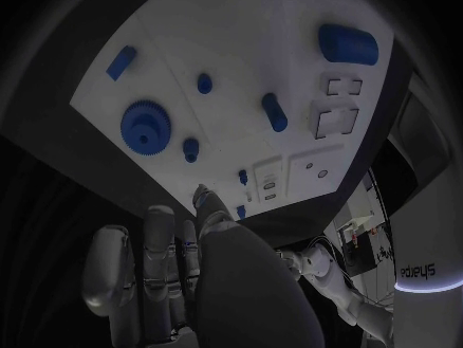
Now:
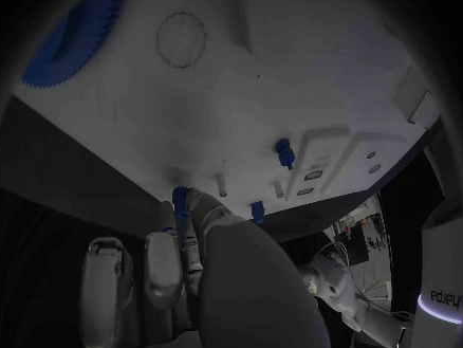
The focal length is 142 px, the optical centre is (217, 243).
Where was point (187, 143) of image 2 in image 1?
[195, 176]
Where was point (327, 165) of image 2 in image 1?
[276, 178]
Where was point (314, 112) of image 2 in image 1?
[252, 155]
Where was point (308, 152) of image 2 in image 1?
[256, 174]
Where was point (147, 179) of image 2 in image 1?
[176, 192]
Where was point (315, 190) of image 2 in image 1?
[279, 195]
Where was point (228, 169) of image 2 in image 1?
[216, 187]
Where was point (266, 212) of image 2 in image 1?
[248, 214]
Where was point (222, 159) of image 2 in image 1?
[212, 182]
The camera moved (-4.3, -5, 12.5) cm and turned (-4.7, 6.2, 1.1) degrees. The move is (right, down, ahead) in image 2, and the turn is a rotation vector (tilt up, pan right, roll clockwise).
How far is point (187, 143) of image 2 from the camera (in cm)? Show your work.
Same point in image 1: (195, 176)
Lens distortion: too large to triangulate
Depth by eye: about 9.6 cm
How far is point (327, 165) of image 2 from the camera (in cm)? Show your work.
Same point in image 1: (276, 178)
Lens distortion: too large to triangulate
Depth by eye: about 12.5 cm
